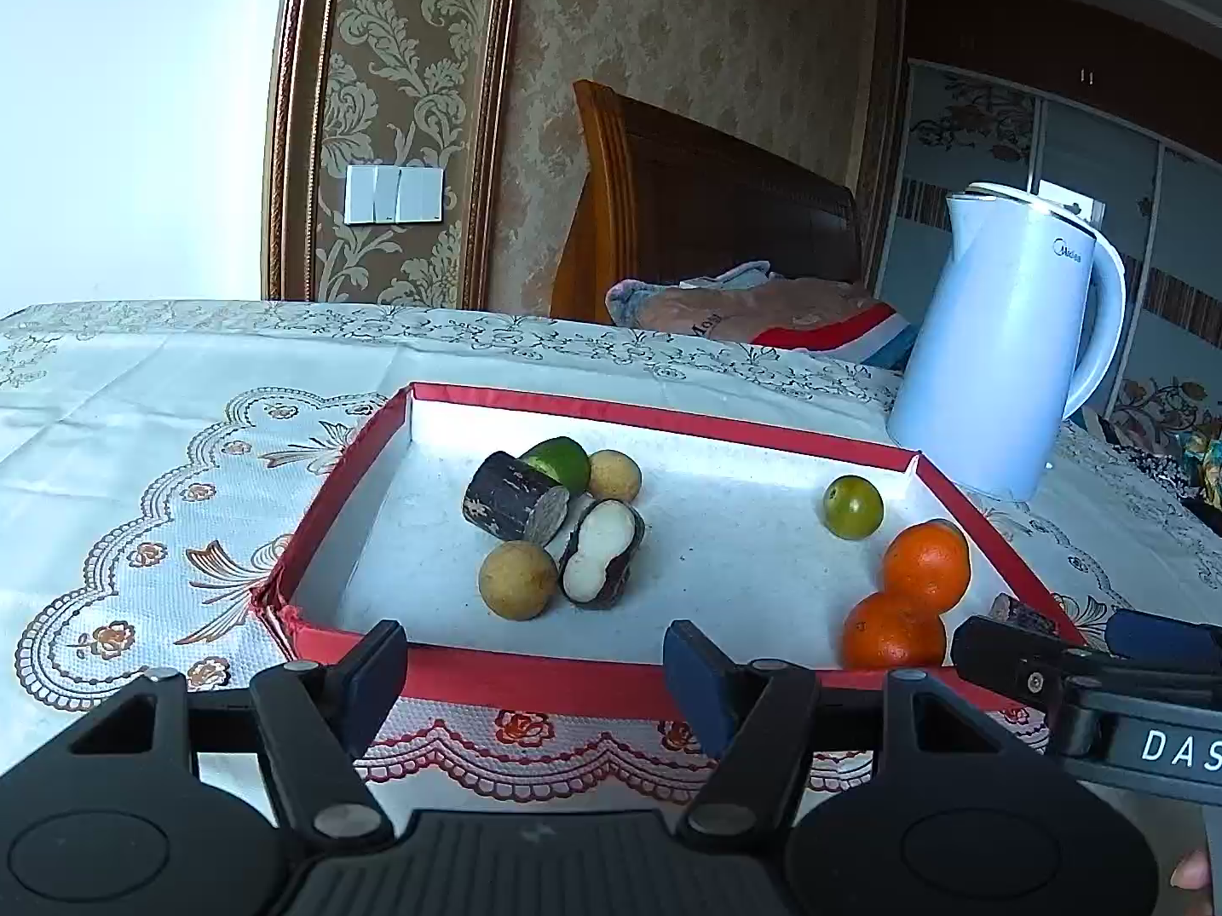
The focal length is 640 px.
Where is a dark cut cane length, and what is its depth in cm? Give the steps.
Location: (513, 498)
Endpoints: (472, 478), (559, 527)
Apparent size = √((559 - 472)² + (527 - 478)²) = 100 px
True size ≈ 4.2 cm
Depth = focal length × true size / apparent size = 640 × 4.2 / 100 = 26.9 cm
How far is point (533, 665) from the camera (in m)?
0.172
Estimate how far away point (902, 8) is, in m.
2.199
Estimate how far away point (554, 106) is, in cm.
109.5
